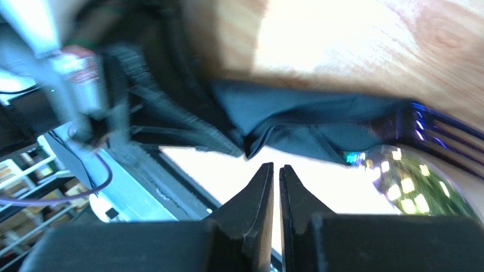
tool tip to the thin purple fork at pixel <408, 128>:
7 centimeters.
